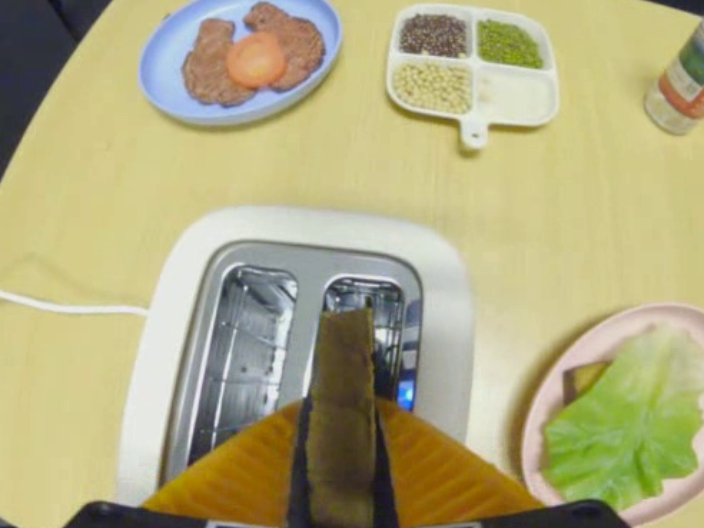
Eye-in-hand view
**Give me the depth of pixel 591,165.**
approximately 35.8 centimeters

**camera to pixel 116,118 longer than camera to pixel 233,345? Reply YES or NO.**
YES

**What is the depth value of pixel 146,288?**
approximately 33.3 centimeters

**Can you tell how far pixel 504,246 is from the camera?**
approximately 33.7 centimeters

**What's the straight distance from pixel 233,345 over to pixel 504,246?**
approximately 23.4 centimeters

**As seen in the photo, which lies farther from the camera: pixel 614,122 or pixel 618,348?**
pixel 614,122

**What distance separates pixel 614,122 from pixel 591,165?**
approximately 7.0 centimeters

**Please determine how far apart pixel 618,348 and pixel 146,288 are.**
approximately 35.7 centimeters

